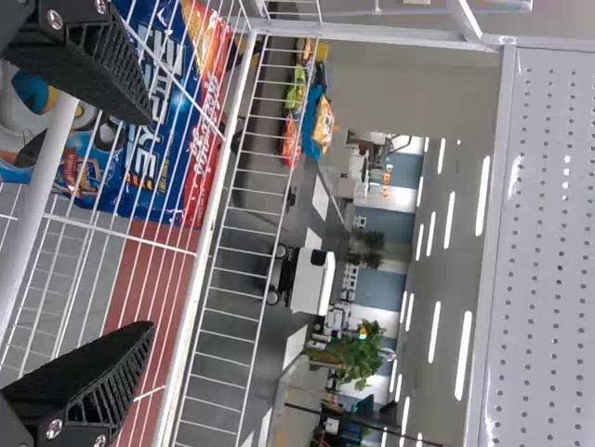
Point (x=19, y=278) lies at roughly 9.3 inches from the camera.
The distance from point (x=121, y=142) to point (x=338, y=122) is 75.6 inches.
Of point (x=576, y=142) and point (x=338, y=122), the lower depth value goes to point (x=576, y=142).
